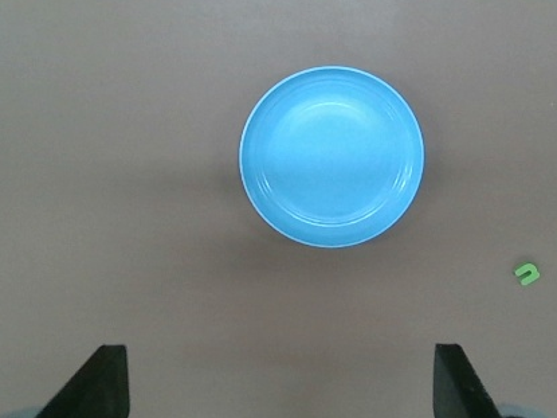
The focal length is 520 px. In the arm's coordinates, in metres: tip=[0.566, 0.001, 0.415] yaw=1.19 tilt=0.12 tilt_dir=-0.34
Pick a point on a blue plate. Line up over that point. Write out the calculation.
Blue plate: at (332, 156)
Going straight down, the gripper lands at: (303, 138)
Offset right in the picture: about 0.031 m
Offset up in the picture: about -0.021 m
Picture right, in the arm's axes = (cos(yaw), sin(yaw)) = (cos(1.19), sin(1.19)) = (0.372, 0.928)
Picture up, in the arm's axes = (-sin(yaw), cos(yaw)) = (-0.928, 0.372)
Move = offset right * picture right + offset up * picture up = 0.031 * (0.372, 0.928) + (-0.021) * (-0.928, 0.372) = (0.031, 0.021) m
New position = tip + move = (0.566, 0.001) + (0.031, 0.021) = (0.597, 0.022) m
Distance to move = sqrt(0.031^2 + 0.021^2) = 0.037 m
Lined up already (within 0.02 m)? 0.037 >= 0.02, so no
